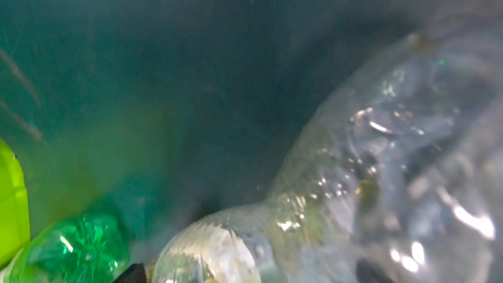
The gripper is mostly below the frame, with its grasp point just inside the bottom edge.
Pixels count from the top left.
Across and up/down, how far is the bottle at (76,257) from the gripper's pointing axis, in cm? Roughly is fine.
left by 11 cm, then down by 4 cm
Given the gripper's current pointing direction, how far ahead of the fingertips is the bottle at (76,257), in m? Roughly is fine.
0.04 m
